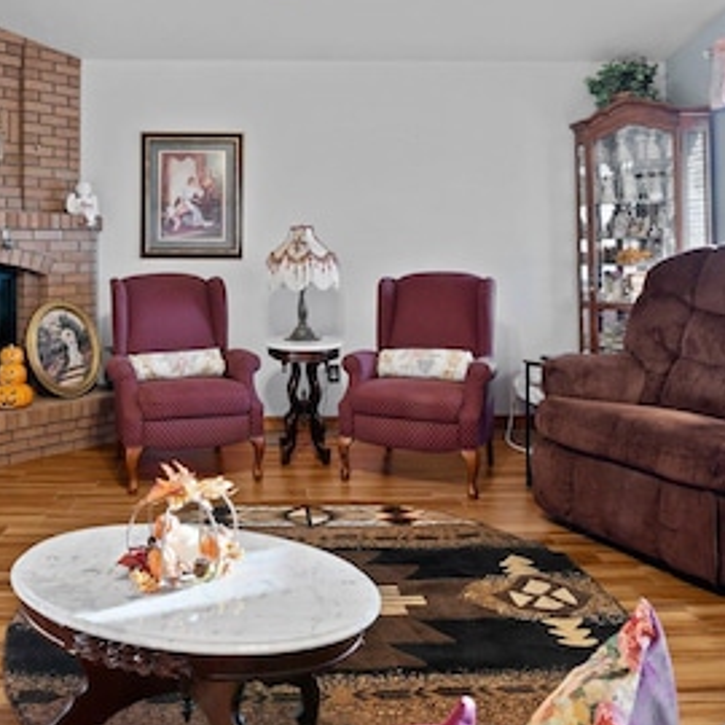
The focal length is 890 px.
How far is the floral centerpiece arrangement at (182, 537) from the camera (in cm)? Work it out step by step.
Endpoints: (177, 461), (177, 589)
True span ≈ 28.9 cm
Apparent span = 589 - 461 = 128 px
Distance = focal length * true span / apparent span = 890 * 28.9 / 128 = 200.9 cm
